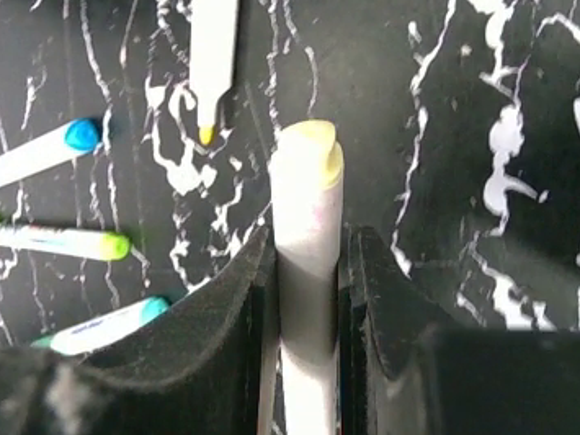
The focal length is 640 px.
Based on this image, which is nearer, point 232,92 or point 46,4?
point 232,92

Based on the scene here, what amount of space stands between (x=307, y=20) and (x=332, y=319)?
8.5cm

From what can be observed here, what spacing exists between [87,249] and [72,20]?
9.3 centimetres

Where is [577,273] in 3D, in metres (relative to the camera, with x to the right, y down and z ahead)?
(0.071, 0.014, 0.154)

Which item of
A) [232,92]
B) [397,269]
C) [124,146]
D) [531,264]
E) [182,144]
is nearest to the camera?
[397,269]

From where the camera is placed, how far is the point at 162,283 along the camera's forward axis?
0.27 meters

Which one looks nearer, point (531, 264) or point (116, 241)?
point (531, 264)

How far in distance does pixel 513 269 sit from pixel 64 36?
18.6cm

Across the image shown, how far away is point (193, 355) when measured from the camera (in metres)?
0.08

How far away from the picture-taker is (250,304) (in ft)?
0.32

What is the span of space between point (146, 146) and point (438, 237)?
119mm

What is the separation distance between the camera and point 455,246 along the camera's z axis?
0.17 m

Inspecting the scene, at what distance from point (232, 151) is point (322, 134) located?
10.3cm

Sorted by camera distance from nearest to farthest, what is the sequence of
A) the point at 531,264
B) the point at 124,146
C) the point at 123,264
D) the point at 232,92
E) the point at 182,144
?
the point at 531,264
the point at 232,92
the point at 182,144
the point at 124,146
the point at 123,264

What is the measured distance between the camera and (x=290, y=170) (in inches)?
4.63

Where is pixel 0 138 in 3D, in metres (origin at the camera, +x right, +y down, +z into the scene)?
(-0.133, -0.037, 0.306)

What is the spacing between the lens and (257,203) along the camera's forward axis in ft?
0.71

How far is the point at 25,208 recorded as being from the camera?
316mm

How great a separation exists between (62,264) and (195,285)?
0.295ft

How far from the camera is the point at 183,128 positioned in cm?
22.5

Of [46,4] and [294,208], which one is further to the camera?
[46,4]

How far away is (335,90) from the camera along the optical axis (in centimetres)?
17.9

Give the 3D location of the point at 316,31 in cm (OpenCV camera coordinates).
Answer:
(0.7, -5.2, 17.6)
